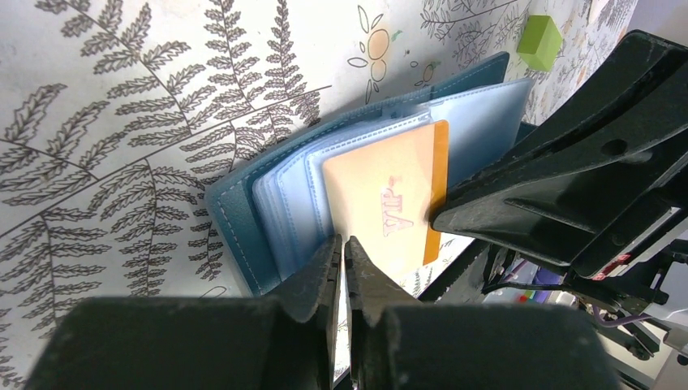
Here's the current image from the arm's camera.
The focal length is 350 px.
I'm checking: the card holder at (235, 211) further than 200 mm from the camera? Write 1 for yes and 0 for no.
0
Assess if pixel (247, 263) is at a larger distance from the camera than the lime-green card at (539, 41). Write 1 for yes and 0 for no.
0
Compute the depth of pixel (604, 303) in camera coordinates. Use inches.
15 in from the camera.
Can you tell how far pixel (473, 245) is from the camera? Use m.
Depth: 0.36 m.
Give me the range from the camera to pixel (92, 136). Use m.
That's 0.08 m.
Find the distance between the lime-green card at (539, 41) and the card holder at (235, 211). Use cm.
~23 cm
